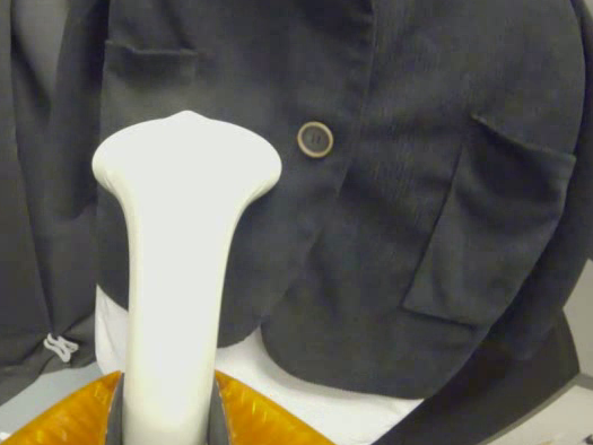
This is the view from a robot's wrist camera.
Prompt: How far away from the viewer does the point at (408, 382) sit?
Response: around 0.247 meters

Prompt: Is it the case that the point at (235, 316) lies farther from the camera than the point at (8, 311)?
Response: no

Prompt: Give me the difference in range between the point at (72, 271) and the point at (417, 392), the first being farther.
Response: around 0.777 meters

Prompt: So how far away from us is the point at (198, 342) in this picture?
Response: around 0.119 meters

Prompt: Give me the range from the camera to the point at (53, 14).
Response: around 0.514 meters

